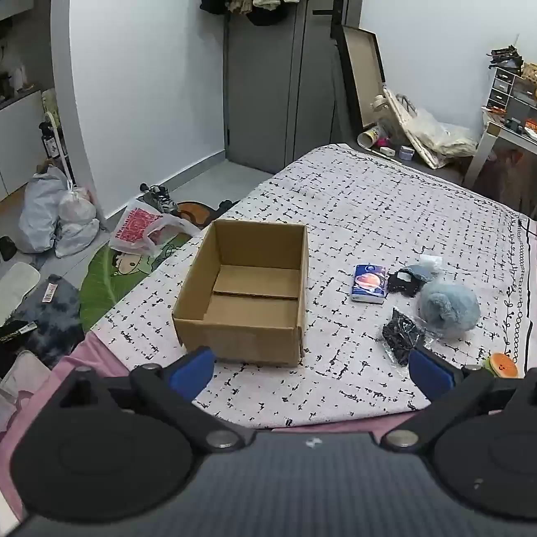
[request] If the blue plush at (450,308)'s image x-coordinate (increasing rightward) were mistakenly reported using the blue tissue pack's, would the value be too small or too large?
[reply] Too small.
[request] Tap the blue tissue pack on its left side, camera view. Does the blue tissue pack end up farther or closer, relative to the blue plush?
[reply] Closer.
